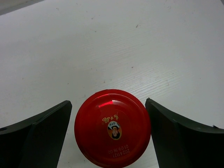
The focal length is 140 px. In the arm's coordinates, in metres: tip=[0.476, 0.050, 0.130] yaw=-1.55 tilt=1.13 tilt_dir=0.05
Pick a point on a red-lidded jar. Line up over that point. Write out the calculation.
Red-lidded jar: pixel (112, 127)
Spot straight below the gripper: (108, 103)
Offset right in the picture ≈ 0.006 m
Offset up in the picture ≈ -0.024 m
Picture right, in the arm's axes = (cos(yaw), sin(yaw)) = (cos(-1.55), sin(-1.55)) = (0.021, -1.000)
Picture up, in the arm's axes = (-sin(yaw), cos(yaw)) = (1.000, 0.021)
Move = offset right × picture right + offset up × picture up = 0.006 × (0.021, -1.000) + (-0.024) × (1.000, 0.021) = (-0.024, -0.007) m
Target = tip + move = (0.476, 0.050) + (-0.024, -0.007) = (0.452, 0.043) m
Distance to move = √((-0.024)² + (-0.007)²) = 0.025 m
Lined up before the move (within 0.02 m)? 0.025 ≥ 0.02, so no
